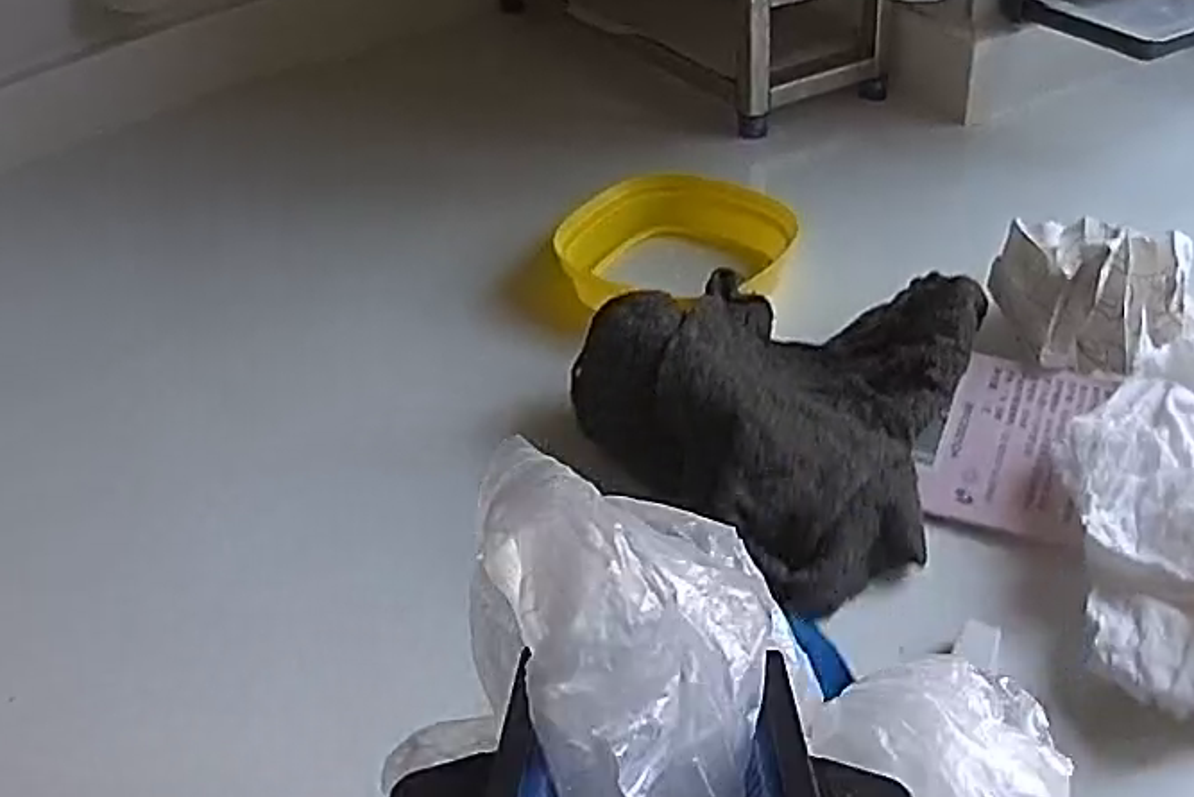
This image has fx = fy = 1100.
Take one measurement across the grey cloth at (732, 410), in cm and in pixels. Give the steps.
Physical span ≈ 9.4 cm
Edge pixels: (571, 370), (920, 457)
Apparent span = √((920 − 571)² + (457 − 370)²) = 360 px
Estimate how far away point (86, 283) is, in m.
0.378
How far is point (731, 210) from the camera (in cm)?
37.4
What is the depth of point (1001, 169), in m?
0.421
